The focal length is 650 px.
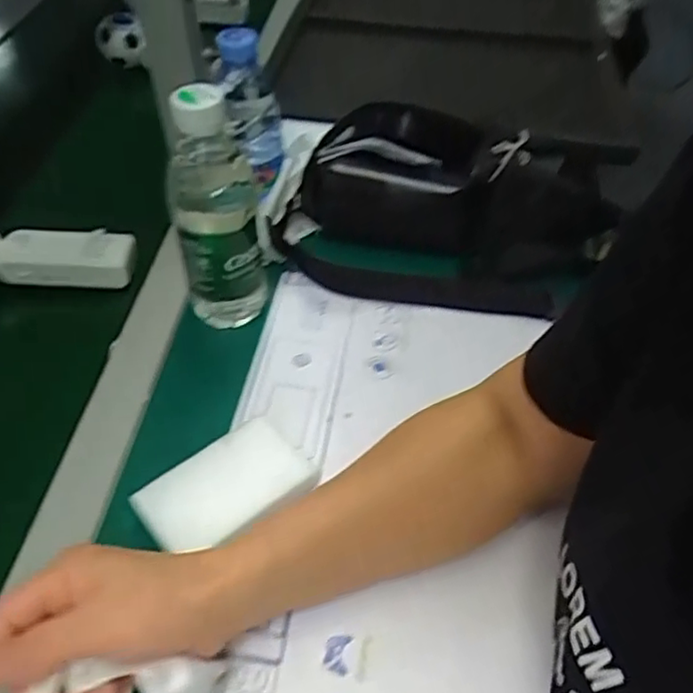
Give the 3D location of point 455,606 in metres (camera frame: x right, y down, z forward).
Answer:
(0.064, 0.153, 0.380)

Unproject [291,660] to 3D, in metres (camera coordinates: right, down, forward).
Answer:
(-0.030, 0.174, 0.359)

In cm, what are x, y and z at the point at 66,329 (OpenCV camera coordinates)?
(-26.2, -1.6, 60.4)

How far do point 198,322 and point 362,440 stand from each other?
6.56 inches

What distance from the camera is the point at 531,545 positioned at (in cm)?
39.6

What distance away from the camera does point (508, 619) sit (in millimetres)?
377

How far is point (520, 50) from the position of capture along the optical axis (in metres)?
0.848

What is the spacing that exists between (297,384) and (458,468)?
0.157 metres

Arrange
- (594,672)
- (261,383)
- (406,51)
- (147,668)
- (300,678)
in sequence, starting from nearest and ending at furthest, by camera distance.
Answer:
(594,672) → (147,668) → (300,678) → (261,383) → (406,51)

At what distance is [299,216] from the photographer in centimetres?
59.1

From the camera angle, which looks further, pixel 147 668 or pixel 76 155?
pixel 76 155

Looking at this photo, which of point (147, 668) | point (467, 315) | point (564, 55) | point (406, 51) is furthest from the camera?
point (406, 51)

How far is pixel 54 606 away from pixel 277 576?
4.18 inches

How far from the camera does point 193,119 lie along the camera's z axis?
1.312 feet

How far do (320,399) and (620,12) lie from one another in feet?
4.019

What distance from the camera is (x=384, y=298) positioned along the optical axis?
549 mm

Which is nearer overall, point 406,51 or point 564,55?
point 564,55

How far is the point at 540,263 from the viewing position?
1.817ft

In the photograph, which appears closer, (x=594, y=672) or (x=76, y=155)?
(x=594, y=672)

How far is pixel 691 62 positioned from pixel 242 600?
157.5 cm

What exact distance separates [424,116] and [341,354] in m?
0.237

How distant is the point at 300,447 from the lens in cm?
44.7

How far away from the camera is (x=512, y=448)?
1.222 ft
